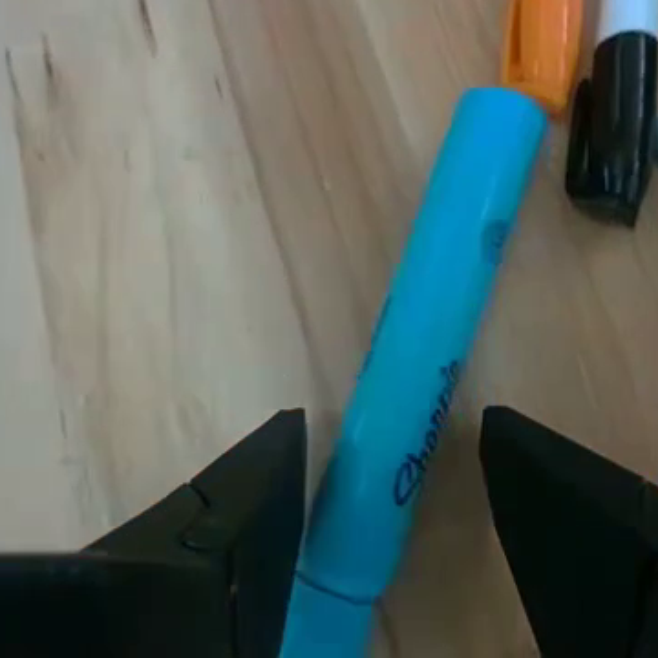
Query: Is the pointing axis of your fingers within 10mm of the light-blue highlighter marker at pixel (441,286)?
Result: no
